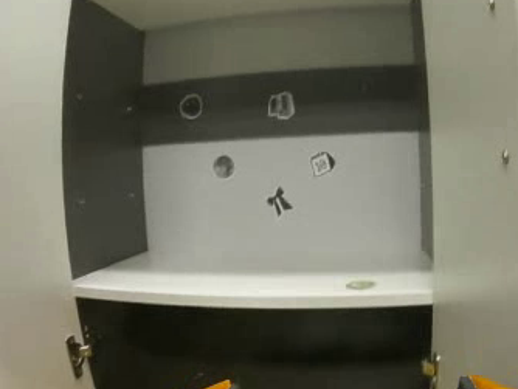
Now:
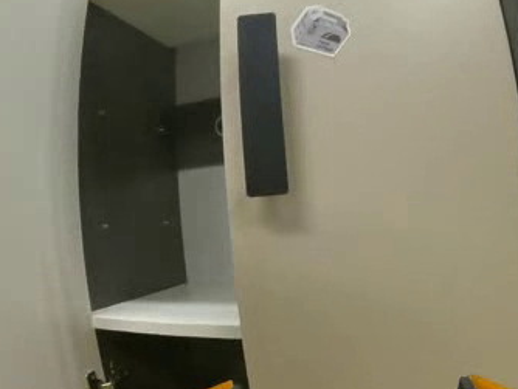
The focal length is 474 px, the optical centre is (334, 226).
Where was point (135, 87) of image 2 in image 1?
[106, 69]
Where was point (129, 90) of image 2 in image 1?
[101, 72]
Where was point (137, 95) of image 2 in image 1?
[107, 76]
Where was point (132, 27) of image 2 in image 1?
[107, 11]
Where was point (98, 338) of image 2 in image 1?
[77, 306]
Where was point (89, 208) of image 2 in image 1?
[67, 189]
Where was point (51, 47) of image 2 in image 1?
[39, 39]
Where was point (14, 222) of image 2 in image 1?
[5, 206]
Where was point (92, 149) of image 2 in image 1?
[70, 134]
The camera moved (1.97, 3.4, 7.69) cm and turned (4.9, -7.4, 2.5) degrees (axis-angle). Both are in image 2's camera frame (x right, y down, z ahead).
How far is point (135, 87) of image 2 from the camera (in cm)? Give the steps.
In image 1: (106, 69)
Lens distortion: too large to triangulate
Estimated depth ≈ 64.7 cm
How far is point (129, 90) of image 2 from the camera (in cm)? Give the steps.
In image 1: (101, 72)
Lens distortion: too large to triangulate
Estimated depth ≈ 63.1 cm
